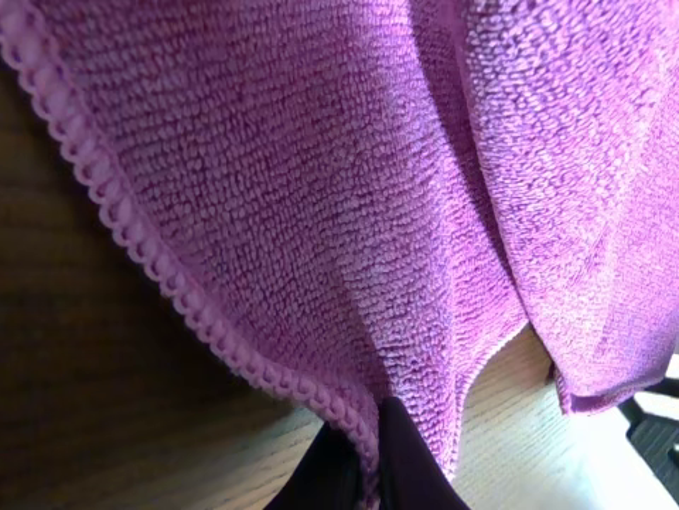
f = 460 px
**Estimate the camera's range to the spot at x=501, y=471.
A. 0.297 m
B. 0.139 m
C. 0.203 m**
C

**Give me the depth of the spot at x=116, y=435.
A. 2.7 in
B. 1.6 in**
A

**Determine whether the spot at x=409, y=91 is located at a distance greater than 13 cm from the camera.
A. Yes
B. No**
B

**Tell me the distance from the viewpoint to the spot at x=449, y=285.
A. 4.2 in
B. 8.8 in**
A

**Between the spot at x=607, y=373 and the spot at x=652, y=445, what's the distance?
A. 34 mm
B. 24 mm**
A

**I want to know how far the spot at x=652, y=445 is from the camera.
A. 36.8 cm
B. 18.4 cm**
B

